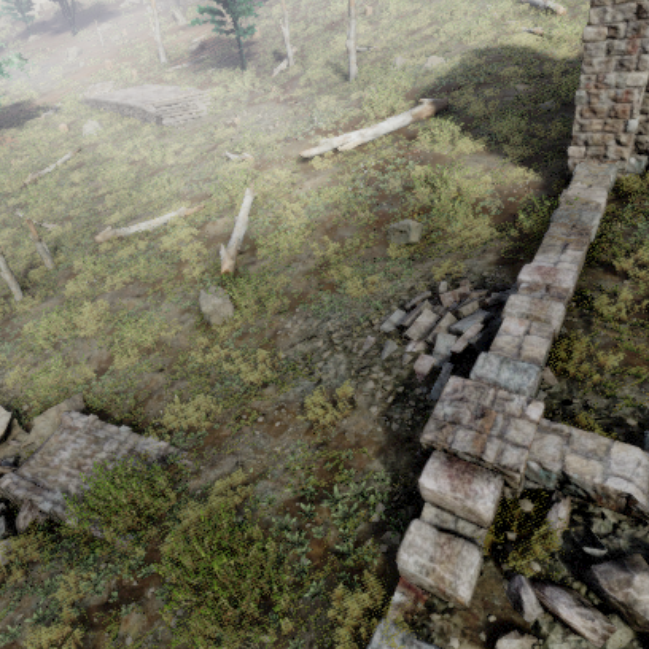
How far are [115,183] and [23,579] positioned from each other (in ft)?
63.4

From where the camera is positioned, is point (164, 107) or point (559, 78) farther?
point (164, 107)

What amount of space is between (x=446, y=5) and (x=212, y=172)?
1728 cm

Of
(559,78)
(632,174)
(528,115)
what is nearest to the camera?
(632,174)

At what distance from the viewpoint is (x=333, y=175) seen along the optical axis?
55.8ft

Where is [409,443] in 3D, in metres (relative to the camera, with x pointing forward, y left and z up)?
(8.15, -1.32, -1.88)

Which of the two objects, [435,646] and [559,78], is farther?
[559,78]

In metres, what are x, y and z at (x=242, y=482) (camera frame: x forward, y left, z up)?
(8.27, 1.37, -2.60)

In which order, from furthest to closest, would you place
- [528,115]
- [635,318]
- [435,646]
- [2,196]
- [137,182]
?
[2,196]
[137,182]
[528,115]
[635,318]
[435,646]

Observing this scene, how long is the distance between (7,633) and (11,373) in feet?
24.2

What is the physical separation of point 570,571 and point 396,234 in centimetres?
936

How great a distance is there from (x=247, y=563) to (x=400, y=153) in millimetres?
14165

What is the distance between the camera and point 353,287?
12.6 meters

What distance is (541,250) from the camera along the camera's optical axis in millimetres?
10161

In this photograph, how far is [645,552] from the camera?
230 inches

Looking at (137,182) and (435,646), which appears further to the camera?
(137,182)

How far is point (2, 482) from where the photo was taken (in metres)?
9.11

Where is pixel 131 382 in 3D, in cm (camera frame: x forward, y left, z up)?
(1181, 463, -138)

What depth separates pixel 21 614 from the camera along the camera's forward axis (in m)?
7.35

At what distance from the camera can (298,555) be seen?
7142 mm

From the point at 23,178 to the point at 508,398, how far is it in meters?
28.6

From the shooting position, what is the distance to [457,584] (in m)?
5.81

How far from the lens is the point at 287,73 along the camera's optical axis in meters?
29.4
